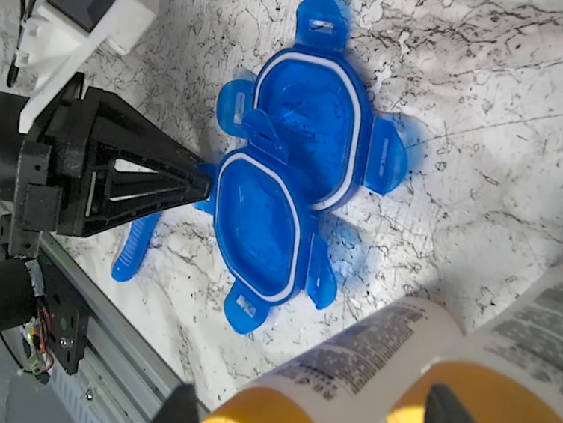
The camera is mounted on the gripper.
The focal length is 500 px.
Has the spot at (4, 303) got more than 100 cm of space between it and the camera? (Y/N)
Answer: N.
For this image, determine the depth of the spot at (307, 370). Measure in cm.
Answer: About 17.9 cm.
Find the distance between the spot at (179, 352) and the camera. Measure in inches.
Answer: Around 15.3 in.
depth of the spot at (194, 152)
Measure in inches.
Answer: Approximately 13.7 in.
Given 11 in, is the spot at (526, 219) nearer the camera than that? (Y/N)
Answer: Y.
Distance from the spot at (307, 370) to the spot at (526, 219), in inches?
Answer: About 4.1 in apart.
